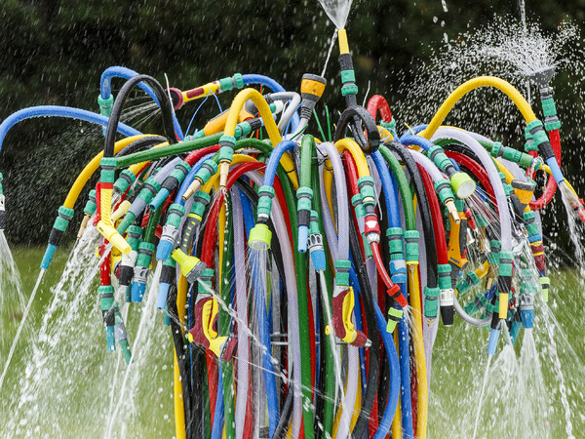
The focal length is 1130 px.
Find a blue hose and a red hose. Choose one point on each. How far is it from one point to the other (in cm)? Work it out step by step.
Blue hose: at (402, 322), depth ≈ 302.9 cm
Red hose: at (435, 217), depth ≈ 297.9 cm
Offset in the image plane ≈ 29.5 cm
Depth offset = 302.9 − 297.9 = 5.0 cm
Total distance = √(offset in the image plane² + depth offset²) = √(29.5² + 5.0²) = 29.9 cm
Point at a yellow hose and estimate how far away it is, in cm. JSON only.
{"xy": [472, 87], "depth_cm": 323.3}
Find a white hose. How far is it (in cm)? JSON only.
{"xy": [491, 176], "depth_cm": 294.1}
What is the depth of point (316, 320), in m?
3.048
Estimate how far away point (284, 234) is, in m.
3.009
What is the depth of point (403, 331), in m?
3.042
